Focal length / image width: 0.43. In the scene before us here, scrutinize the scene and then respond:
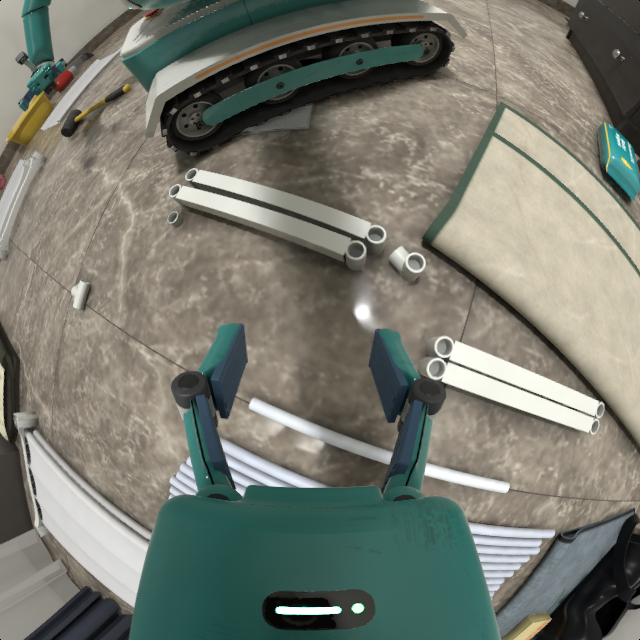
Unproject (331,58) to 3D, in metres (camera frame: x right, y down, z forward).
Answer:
(0.018, -0.413, 0.288)

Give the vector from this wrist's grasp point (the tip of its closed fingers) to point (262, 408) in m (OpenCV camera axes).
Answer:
(-0.062, 0.086, 0.168)

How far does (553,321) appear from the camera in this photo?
0.25 metres

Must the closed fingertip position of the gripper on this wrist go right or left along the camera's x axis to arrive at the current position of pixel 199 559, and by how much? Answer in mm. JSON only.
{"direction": "left", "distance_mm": 17}

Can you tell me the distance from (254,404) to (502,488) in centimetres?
34.2

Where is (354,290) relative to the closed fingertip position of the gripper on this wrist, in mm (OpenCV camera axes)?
(46, -53, 185)

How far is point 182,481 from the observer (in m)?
0.31

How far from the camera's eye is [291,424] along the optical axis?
11.67 inches

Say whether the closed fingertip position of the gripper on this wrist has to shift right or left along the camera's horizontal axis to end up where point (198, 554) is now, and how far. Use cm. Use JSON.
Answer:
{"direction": "left", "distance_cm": 1.7}

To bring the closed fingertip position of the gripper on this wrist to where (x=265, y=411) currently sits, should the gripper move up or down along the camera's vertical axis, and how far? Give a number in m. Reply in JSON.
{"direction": "down", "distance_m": 0.089}

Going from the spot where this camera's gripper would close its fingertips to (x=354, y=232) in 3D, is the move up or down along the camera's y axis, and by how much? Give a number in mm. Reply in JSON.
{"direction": "up", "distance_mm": 114}

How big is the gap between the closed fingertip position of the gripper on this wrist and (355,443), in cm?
20.0

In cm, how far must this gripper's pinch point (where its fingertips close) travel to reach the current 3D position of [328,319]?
18.6

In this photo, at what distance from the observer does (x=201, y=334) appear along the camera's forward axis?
1.114ft

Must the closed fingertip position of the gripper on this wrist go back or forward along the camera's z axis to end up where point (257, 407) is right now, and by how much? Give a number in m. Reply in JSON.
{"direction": "forward", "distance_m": 0.168}

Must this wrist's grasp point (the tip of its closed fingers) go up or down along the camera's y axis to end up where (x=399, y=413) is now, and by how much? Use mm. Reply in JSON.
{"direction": "down", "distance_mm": 25}

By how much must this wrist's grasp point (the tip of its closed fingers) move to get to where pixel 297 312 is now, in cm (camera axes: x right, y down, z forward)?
(-2.2, -2.7, 19.1)

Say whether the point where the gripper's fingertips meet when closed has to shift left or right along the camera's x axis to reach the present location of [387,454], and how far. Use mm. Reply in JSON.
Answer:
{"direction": "right", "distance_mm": 83}
